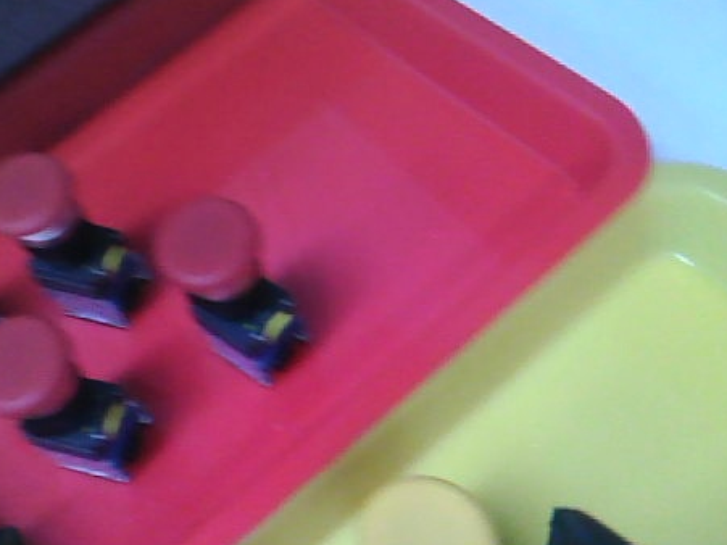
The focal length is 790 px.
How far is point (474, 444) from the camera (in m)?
0.30
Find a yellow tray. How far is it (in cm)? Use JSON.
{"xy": [629, 397], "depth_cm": 30.1}
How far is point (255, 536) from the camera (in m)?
0.28
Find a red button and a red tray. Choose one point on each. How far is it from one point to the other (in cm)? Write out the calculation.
Red button: at (207, 244), depth: about 27.2 cm
Red tray: at (421, 163), depth: about 36.5 cm
Difference across the image: about 10.3 cm
Depth difference = 36.5 - 27.2 = 9.3 cm
Total distance = sqrt(difference across the image^2 + depth difference^2) = sqrt(10.3^2 + 9.3^2) = 13.9 cm
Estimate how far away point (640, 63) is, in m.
0.37
